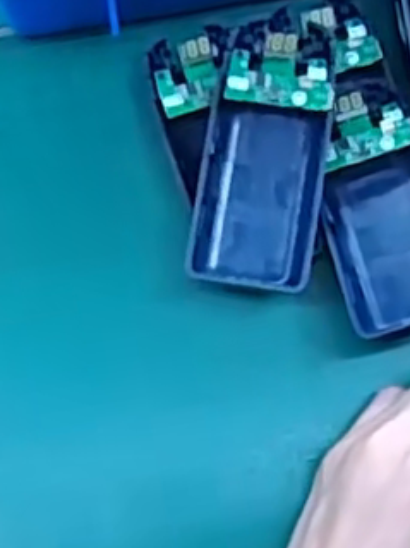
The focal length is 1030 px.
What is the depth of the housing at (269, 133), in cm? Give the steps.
Edges: (285, 9), (246, 288)
Real span ~ 10.7 cm
Apparent span = sqrt((285 - 246)**2 + (288 - 9)**2) = 282 px
Depth = focal length * real span / apparent span = 1030 * 10.7 / 282 = 39.1 cm
